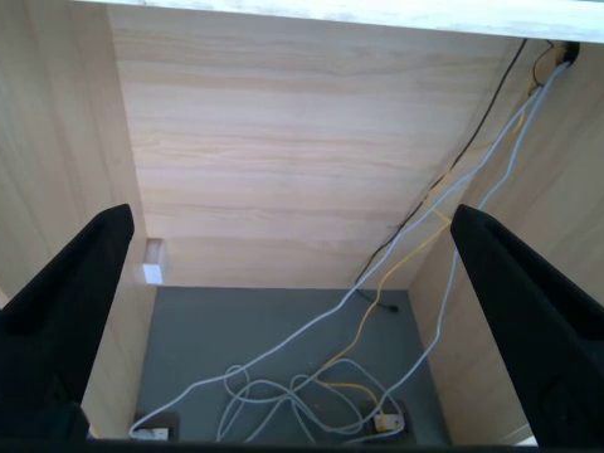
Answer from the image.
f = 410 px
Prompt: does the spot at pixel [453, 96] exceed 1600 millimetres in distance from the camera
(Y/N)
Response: N

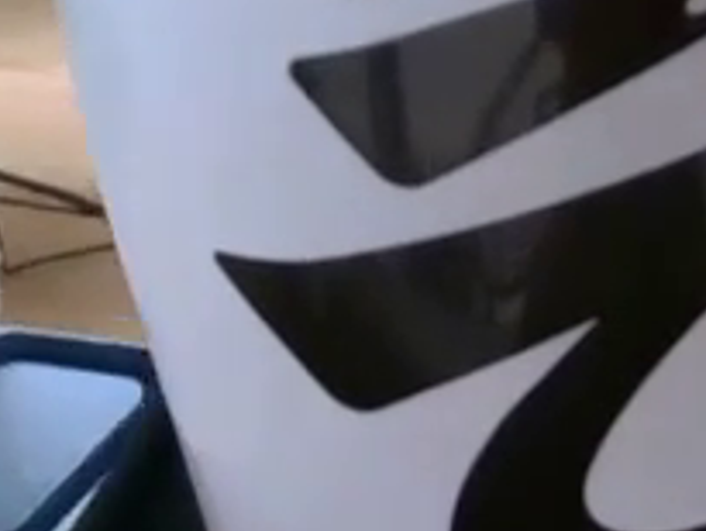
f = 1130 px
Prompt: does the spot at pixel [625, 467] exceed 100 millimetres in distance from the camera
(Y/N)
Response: N

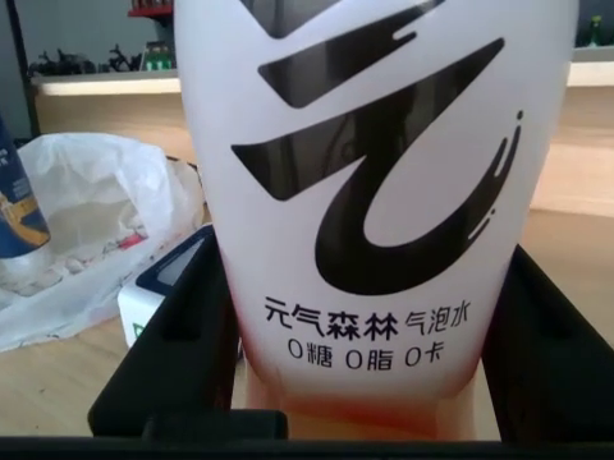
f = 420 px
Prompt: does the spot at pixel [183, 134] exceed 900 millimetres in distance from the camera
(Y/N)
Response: N

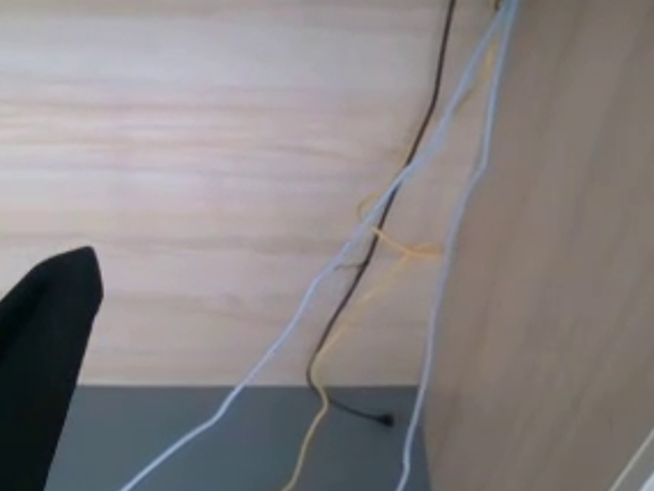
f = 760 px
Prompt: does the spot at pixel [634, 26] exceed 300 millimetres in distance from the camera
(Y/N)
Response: Y

